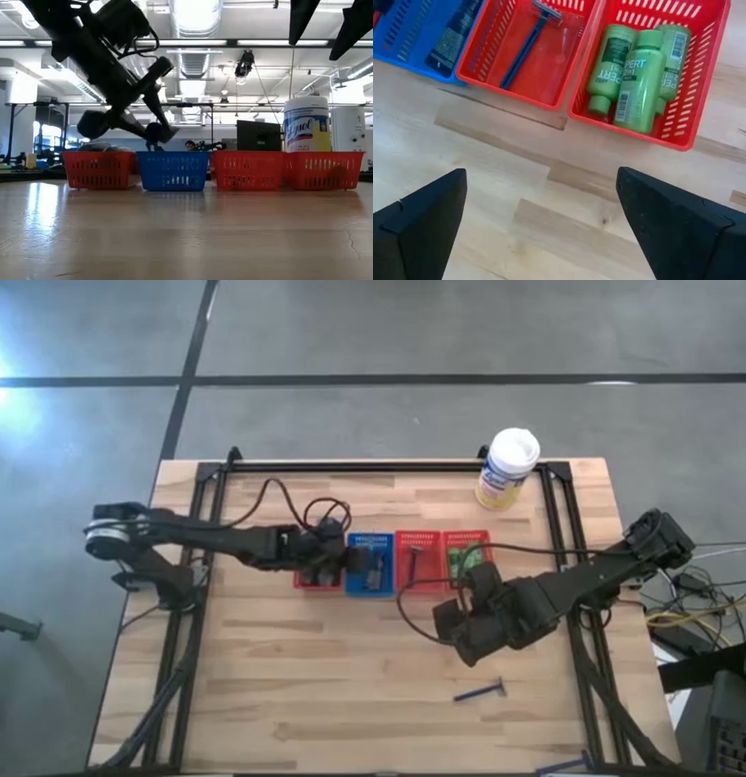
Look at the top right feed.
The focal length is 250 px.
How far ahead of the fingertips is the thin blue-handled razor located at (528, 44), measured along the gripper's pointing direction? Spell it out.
Twenty-three centimetres
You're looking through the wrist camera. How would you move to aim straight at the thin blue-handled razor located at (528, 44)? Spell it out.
Left: one centimetre, then up: six centimetres
